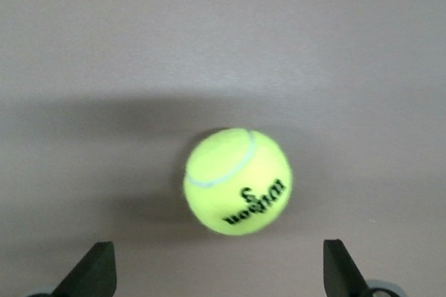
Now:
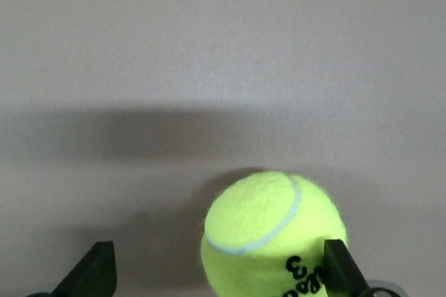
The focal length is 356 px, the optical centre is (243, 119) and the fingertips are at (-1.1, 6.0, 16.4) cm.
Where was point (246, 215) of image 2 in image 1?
[214, 160]
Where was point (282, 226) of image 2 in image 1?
[240, 167]
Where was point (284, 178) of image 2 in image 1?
[244, 133]
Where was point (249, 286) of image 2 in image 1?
[216, 208]
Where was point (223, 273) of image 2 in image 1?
[199, 200]
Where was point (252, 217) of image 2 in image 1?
[218, 161]
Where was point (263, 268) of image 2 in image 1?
[225, 195]
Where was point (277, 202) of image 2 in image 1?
[238, 150]
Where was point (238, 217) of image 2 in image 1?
[208, 161]
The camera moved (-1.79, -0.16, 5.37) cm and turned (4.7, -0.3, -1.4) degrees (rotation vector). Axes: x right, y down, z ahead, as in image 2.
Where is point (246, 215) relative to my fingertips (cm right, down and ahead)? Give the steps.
Match in image 1: (214, 160)
Lens distortion: small
With the camera's turn undone = (214, 160) rotated by (-4.7, 0.3, 1.4) degrees = (214, 189)
Parallax in x = 214 - 246 = -32 px
Pixels from centre = 214 - 243 = -29 px
Depth = (focal length * move right - pixels from centre * move ahead) / parallax = (356 * (-1.79) - (-29) * 5.37) / (-32) = (-637.24 - (-155.73)) / (-32) = -481.51 / (-32) = 15.0 cm
Right of the camera = (x - centre x) * depth / focal length = (246 - 243) * 15.0 / 356 = 0.1 cm
Down from the camera = (y - centre y) * depth / focal length = (215 - 119) * 15.0 / 356 = 4.0 cm
From the fingertips = (right, down, depth) - fingertips = (0.1, 4.0, 15.0) - (-1.1, 6.0, 16.4) = (1.2, -2.0, -1.4) cm
Is that point where the fingertips would close? no
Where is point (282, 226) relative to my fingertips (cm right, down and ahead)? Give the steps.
Match in image 1: (240, 167)
Lens distortion: small
With the camera's turn undone = (240, 167) rotated by (-4.7, 0.3, 1.4) degrees = (240, 197)
Parallax in x = 240 - 282 = -42 px
Pixels from centre = 240 - 243 = -3 px
Depth = (focal length * move right - pixels from centre * move ahead) / parallax = (356 * (-1.79) - (-3) * 5.37) / (-42) = (-637.24 - (-16.11)) / (-42) = -621.13 / (-42) = 14.8 cm
Right of the camera = (x - centre x) * depth / focal length = (282 - 243) * 14.8 / 356 = 1.6 cm
Down from the camera = (y - centre y) * depth / focal length = (226 - 119) * 14.8 / 356 = 4.4 cm
From the fingertips = (right, down, depth) - fingertips = (1.6, 4.4, 14.8) - (-1.1, 6.0, 16.4) = (2.7, -1.6, -1.6) cm
Is that point where the fingertips would close? maybe
